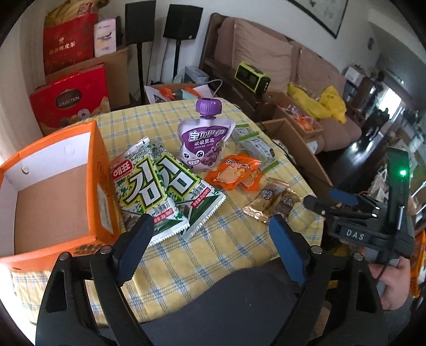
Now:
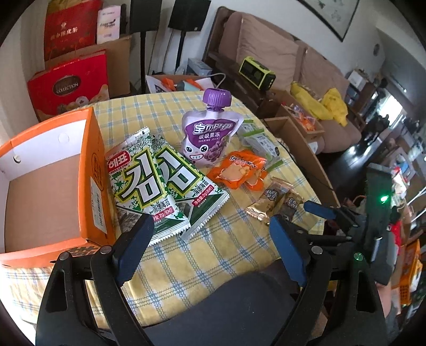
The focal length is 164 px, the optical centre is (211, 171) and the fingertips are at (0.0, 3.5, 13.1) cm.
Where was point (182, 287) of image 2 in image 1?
[184, 282]
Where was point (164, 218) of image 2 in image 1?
[165, 219]
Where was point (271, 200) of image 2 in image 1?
[267, 199]
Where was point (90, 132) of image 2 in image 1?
[94, 144]
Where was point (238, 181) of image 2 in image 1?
[234, 183]
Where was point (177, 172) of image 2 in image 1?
[176, 177]
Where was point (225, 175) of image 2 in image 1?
[221, 178]
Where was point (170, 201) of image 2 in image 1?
[170, 203]
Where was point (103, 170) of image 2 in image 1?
[108, 178]
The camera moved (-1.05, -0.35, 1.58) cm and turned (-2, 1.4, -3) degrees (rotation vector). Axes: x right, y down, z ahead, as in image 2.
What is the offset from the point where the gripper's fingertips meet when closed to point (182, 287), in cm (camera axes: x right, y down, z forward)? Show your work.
Match in image 1: (184, 282)
Lens distortion: too large to triangulate
Estimated depth: about 13.9 cm
Right of the camera: about -3.0 cm
Down from the camera: about 12.1 cm
From the fingertips = (right, down, depth) - fingertips = (-3.0, 12.1, 13.9) - (0.0, 3.5, 13.1) = (-3.0, 8.6, 0.8) cm
If I closed now, would that point be between the fingertips? no
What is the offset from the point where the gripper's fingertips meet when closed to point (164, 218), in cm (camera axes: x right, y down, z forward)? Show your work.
Match in image 1: (165, 219)
Lens distortion: small
Corrected for the turn = (165, 219) rotated by (2, -1.4, 3) degrees = (159, 211)
Parallax in y = 211 - 218 = -7 px, too small to triangulate
Estimated depth: about 15.8 cm
Right of the camera: about -4.8 cm
Down from the camera: about 4.8 cm
From the fingertips = (right, down, depth) - fingertips = (-4.8, 4.8, 15.8) - (0.0, 3.5, 13.1) = (-4.8, 1.3, 2.7) cm
If I closed now, would that point be between the fingertips? no
